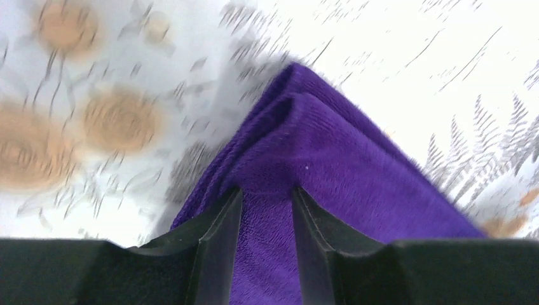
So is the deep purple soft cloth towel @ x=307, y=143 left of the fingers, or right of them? Right
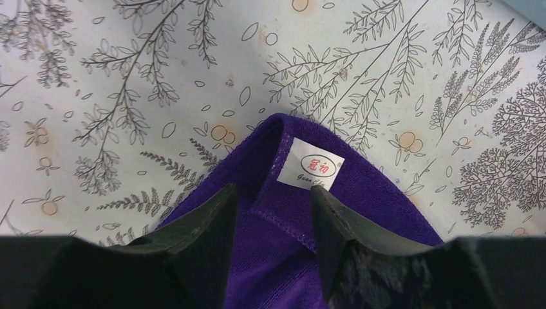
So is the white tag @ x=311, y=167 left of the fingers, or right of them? Right
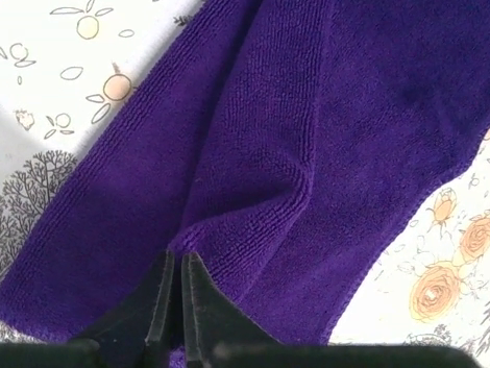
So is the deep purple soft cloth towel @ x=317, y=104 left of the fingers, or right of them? Right
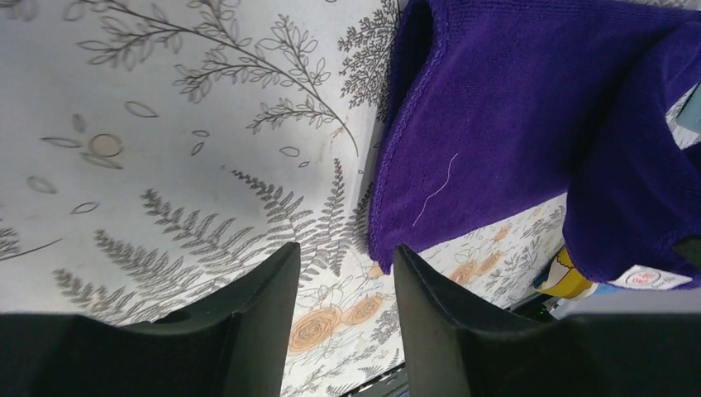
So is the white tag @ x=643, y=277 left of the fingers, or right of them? Right
